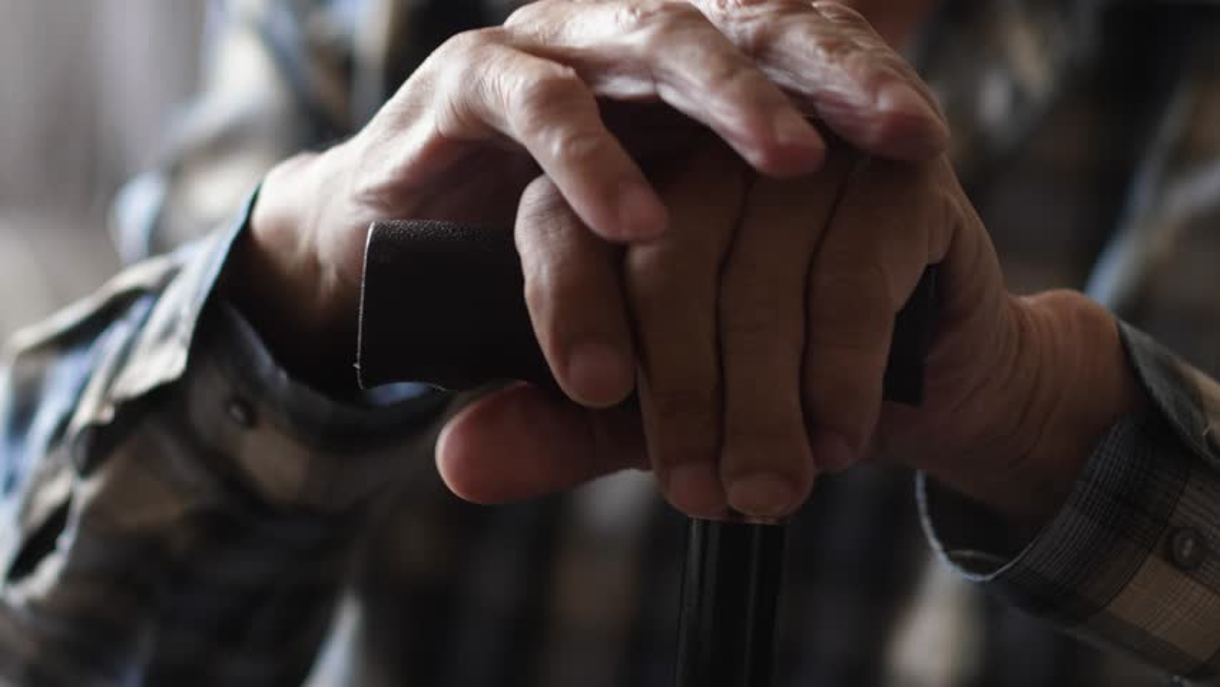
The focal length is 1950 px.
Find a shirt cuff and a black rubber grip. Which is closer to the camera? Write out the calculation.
Shirt cuff: at (268, 398), depth ≈ 51.2 cm
Black rubber grip: at (486, 312), depth ≈ 38.3 cm
Depths: 38.3 < 51.2
Closer to the camera: black rubber grip
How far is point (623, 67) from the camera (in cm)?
40.3
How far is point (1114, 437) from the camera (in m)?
0.455
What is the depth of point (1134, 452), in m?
0.458
